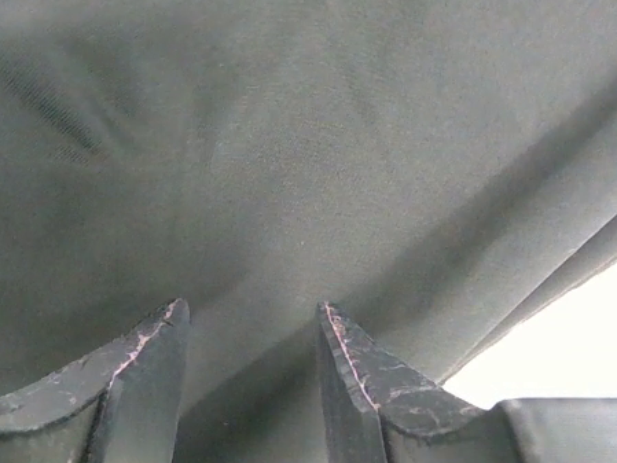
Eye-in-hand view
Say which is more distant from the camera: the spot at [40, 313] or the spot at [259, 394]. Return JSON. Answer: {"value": "spot at [259, 394]"}
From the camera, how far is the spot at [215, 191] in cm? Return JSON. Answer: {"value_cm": 16.3}
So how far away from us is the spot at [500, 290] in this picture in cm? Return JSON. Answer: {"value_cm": 19.6}
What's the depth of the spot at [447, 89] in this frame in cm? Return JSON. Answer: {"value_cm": 17.8}
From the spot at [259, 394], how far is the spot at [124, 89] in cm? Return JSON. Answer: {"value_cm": 11.7}
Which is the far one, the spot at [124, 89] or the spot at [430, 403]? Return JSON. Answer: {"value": "spot at [124, 89]"}
